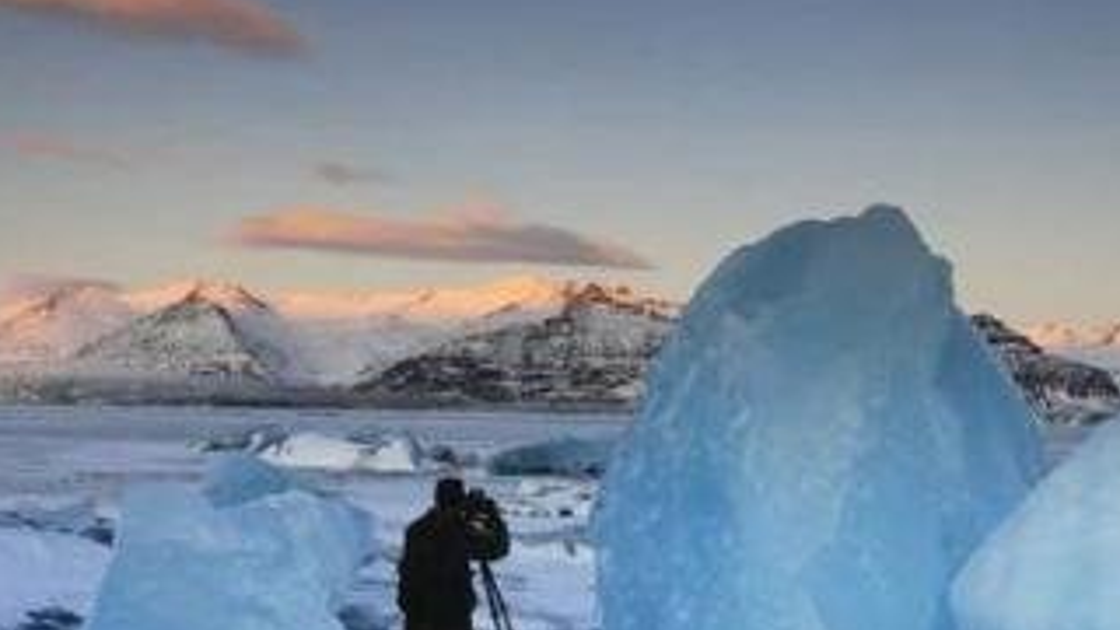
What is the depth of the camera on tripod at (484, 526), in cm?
945.3
